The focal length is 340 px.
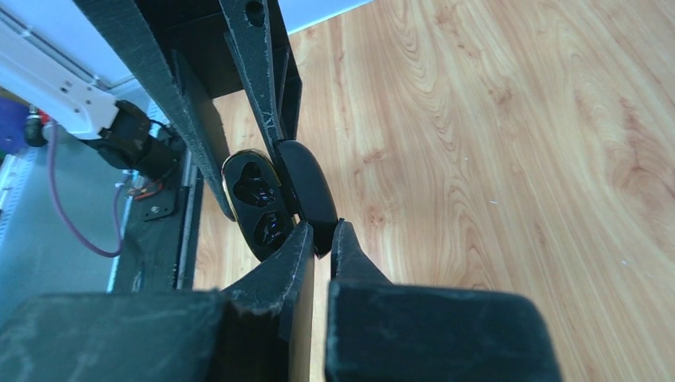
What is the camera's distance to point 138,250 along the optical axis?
0.545 metres

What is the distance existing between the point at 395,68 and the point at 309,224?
1.465ft

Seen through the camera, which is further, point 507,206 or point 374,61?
point 374,61

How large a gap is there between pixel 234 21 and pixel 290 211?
0.256 ft

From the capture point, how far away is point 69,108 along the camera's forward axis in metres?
0.433

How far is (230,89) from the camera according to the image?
0.193 m

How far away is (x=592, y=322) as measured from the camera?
30.7cm

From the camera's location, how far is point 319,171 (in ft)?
0.458

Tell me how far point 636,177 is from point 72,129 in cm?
67.3

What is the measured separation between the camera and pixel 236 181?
14.2 cm

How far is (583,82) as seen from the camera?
1.331 ft

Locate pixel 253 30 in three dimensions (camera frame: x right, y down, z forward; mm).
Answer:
(-32, -62, 133)

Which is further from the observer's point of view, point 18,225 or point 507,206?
point 18,225

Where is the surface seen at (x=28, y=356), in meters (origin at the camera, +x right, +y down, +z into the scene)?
(-0.028, 0.015, 0.031)

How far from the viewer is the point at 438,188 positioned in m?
0.414

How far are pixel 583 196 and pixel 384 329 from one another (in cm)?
41.1

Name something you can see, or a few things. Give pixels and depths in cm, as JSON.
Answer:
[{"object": "hinged lid", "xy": [306, 187], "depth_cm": 13.7}]

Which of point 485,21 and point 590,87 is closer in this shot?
point 590,87
